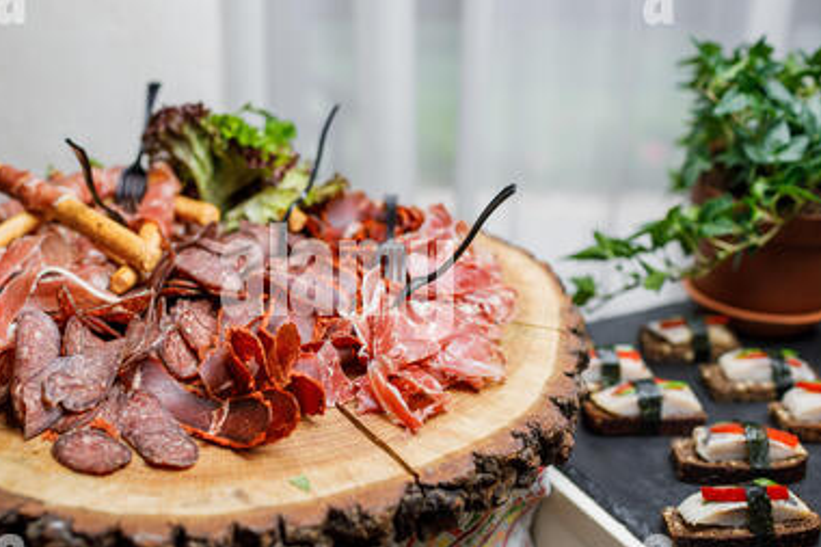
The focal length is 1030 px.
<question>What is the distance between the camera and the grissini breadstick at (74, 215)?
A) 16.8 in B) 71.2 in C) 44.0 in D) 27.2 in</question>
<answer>D</answer>
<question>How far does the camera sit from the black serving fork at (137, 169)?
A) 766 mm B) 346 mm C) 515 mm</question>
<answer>A</answer>
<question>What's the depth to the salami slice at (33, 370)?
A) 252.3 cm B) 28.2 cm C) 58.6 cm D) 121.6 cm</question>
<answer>C</answer>
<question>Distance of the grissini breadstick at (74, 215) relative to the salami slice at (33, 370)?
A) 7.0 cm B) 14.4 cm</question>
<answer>B</answer>
